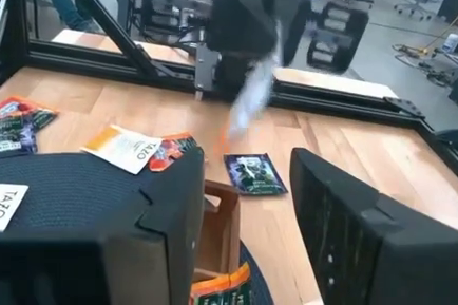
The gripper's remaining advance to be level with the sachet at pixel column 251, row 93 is 0.10 meters.
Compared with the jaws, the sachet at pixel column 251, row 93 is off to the right.
